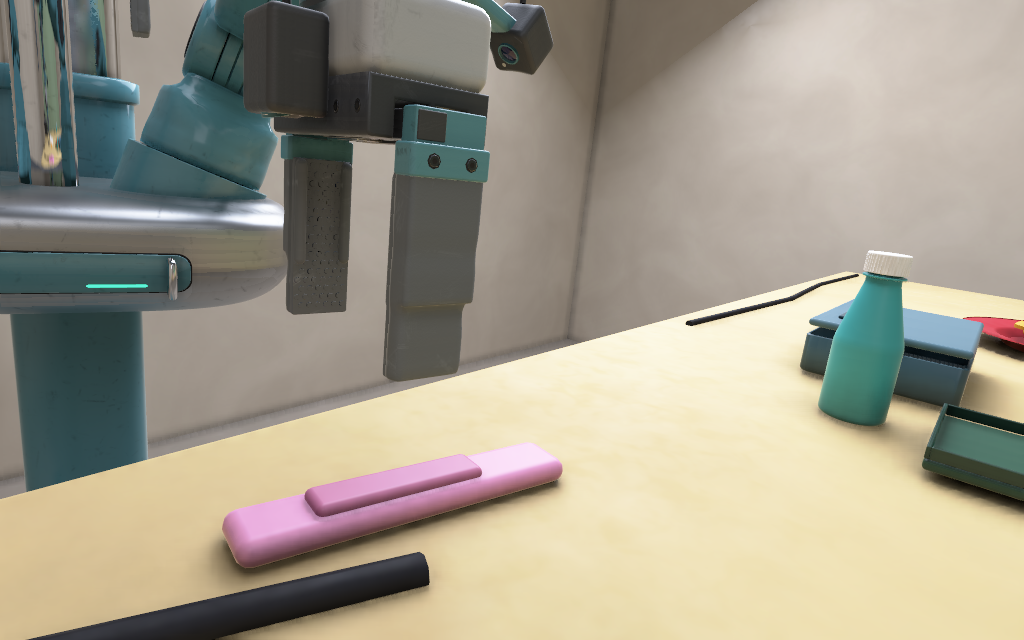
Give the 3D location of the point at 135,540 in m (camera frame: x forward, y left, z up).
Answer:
(0.267, 0.164, -0.096)

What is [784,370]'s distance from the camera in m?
0.64

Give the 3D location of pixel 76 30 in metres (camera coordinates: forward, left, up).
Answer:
(0.770, 0.548, 0.364)

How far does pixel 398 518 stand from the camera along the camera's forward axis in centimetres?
29.1

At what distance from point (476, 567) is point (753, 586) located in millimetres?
127

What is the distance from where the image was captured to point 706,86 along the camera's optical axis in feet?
9.61

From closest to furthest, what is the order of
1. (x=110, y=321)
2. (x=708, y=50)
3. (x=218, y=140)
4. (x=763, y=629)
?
(x=763, y=629) < (x=218, y=140) < (x=110, y=321) < (x=708, y=50)

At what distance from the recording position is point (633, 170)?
10.572ft

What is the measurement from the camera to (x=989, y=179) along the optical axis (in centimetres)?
230.5

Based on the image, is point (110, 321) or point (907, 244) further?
point (907, 244)

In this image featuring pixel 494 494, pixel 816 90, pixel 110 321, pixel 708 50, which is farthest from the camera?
pixel 708 50

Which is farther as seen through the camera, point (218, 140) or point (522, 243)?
point (522, 243)

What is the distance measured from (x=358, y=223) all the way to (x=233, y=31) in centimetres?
166.7

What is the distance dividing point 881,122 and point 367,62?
2871mm

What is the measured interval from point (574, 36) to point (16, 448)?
2.76m

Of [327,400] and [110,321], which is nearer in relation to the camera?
[110,321]

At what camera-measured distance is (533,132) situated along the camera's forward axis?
2951 millimetres

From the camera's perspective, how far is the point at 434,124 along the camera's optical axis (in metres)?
0.20

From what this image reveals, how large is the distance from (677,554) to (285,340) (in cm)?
206.2

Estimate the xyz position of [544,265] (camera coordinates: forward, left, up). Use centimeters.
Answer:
(327.4, -17.4, 29.2)

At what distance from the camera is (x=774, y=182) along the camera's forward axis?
278.8 centimetres

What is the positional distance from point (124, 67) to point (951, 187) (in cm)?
283.8

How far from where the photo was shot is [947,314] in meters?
1.13
